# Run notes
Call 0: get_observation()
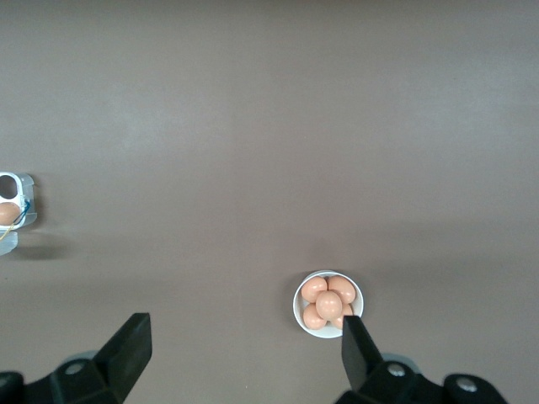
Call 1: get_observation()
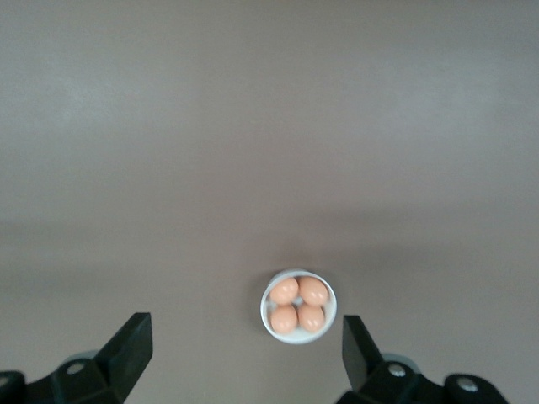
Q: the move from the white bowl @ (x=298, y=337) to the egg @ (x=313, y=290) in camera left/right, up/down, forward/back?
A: 2.2 centimetres to the right, then 7.8 centimetres up, then 1.5 centimetres back
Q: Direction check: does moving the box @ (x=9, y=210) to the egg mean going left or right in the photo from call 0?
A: right
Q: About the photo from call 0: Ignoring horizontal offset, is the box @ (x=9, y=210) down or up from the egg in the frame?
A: up
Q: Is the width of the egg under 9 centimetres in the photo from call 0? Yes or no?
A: yes
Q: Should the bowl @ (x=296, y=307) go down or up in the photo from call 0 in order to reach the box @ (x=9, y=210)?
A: up
